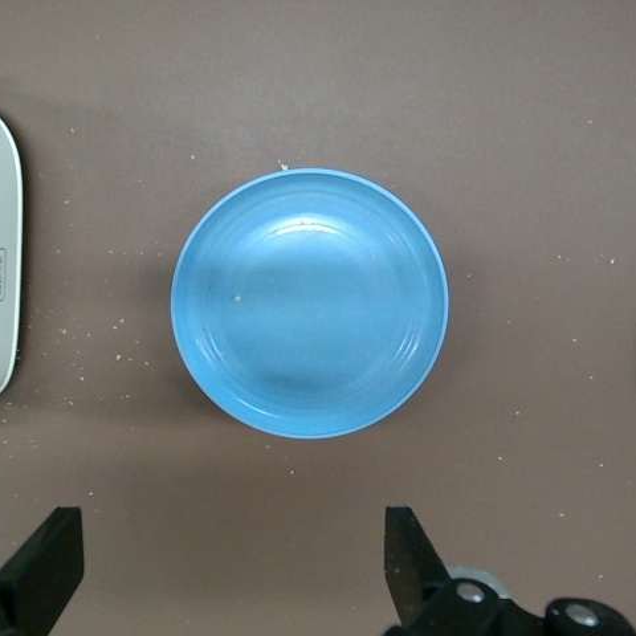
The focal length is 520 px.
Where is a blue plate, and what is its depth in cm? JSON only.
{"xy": [312, 292], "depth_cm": 38.5}
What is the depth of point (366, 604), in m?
0.460
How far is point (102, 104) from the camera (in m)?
0.362
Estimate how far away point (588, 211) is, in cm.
37.1
